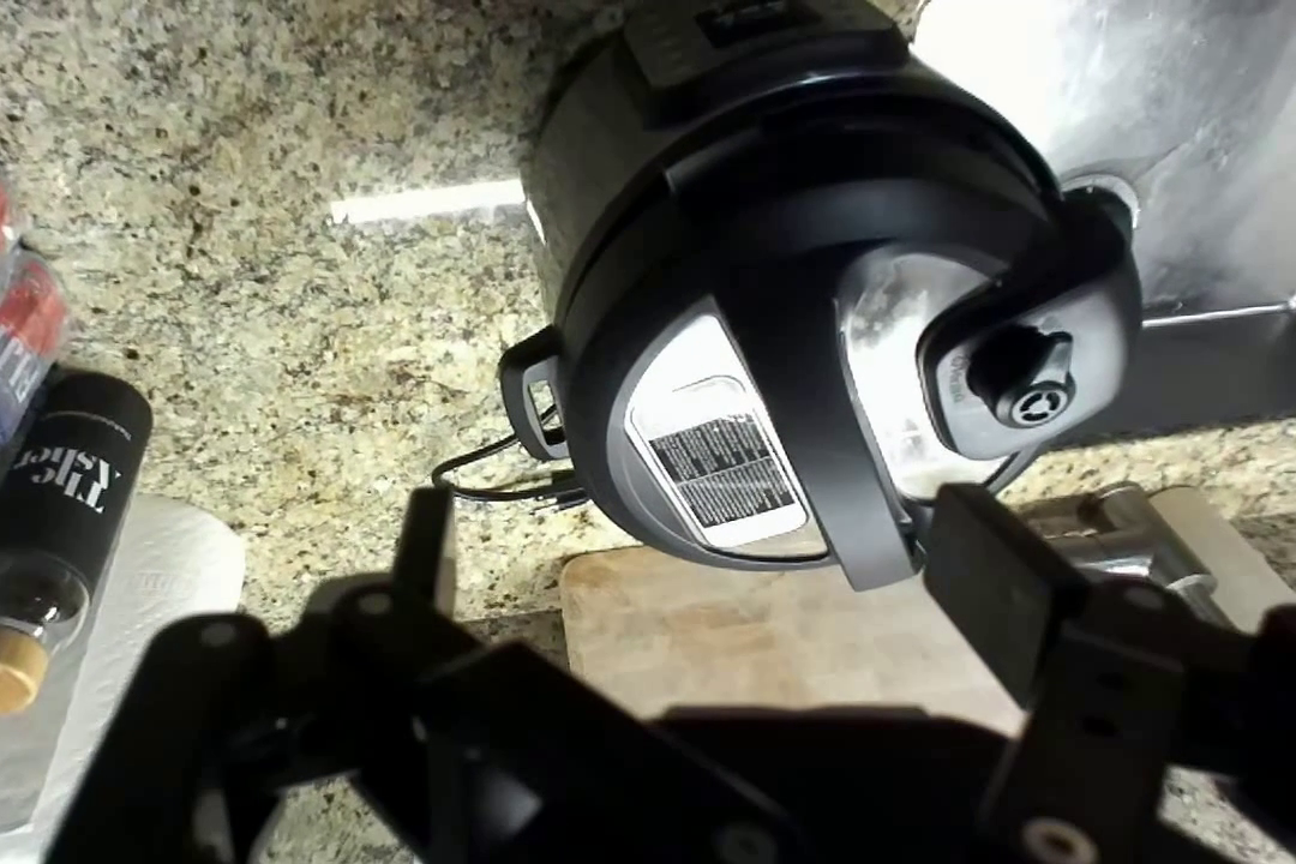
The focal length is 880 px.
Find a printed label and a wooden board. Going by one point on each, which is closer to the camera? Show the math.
Printed label: at (61, 466), depth ≈ 52.6 cm
Wooden board: at (690, 634), depth ≈ 68.3 cm
Comparison: 52.6 < 68.3
Answer: printed label
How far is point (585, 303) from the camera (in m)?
0.358
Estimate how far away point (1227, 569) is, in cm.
71.6
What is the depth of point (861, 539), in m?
0.335
